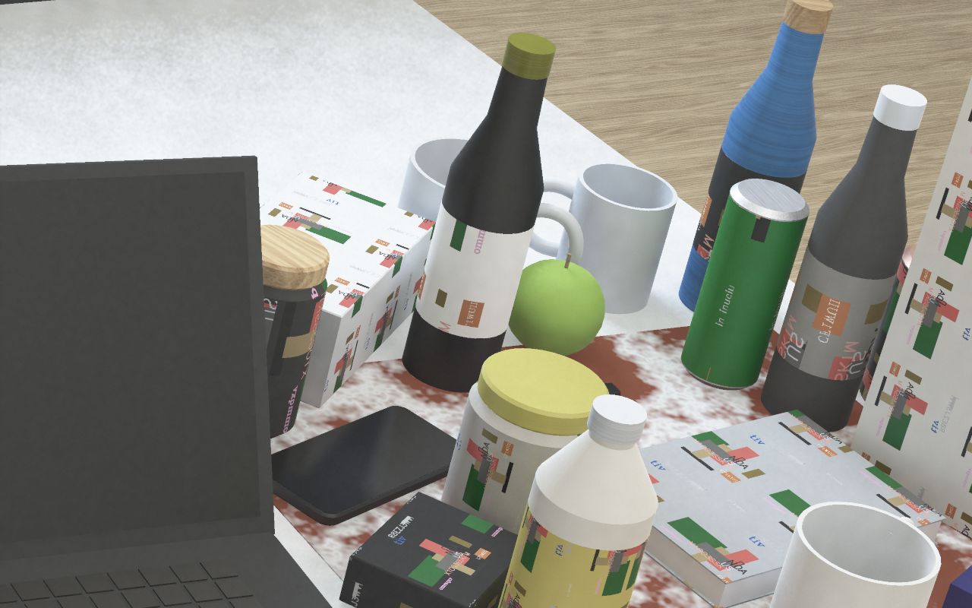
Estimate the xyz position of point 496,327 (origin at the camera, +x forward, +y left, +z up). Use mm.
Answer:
(2112, -6, -15)

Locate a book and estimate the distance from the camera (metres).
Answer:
[756, 501], 2.051 metres

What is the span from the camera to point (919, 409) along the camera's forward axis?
211.3 cm

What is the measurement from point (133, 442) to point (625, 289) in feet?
1.66

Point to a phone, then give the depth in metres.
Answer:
(361, 465), 2.002 metres

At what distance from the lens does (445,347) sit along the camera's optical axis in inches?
83.09

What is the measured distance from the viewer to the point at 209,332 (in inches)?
74.25

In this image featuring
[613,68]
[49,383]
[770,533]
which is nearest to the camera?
[49,383]

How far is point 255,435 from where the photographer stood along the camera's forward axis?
1902mm

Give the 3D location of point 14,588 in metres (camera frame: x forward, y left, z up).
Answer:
(1.798, 0.252, -0.152)

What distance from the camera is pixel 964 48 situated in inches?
179.43

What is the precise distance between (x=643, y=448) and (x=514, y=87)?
0.778ft

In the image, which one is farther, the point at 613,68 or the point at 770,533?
the point at 613,68

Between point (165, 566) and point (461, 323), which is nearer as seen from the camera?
point (165, 566)

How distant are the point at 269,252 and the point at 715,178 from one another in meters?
0.42

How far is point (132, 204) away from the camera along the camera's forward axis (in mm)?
1859

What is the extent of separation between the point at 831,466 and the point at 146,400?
47.6cm

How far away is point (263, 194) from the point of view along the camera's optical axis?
2309 mm

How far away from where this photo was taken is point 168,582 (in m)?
1.84
